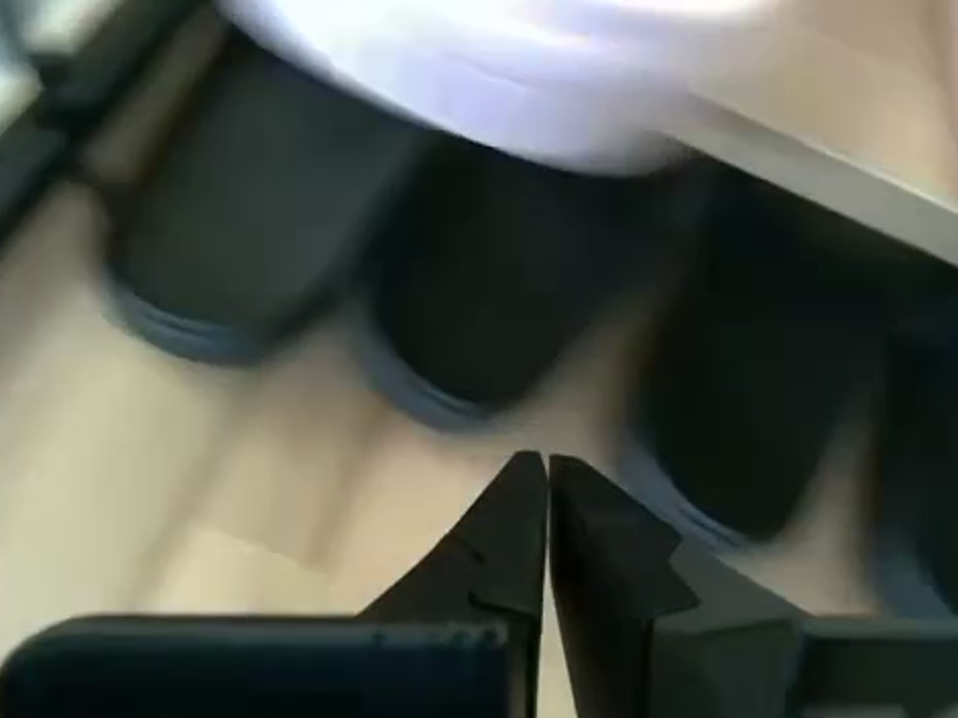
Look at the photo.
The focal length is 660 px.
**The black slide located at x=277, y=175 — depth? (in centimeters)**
Roughly 23.0 centimeters from the viewpoint.

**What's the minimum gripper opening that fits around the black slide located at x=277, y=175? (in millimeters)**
The black slide located at x=277, y=175: about 77 millimeters.

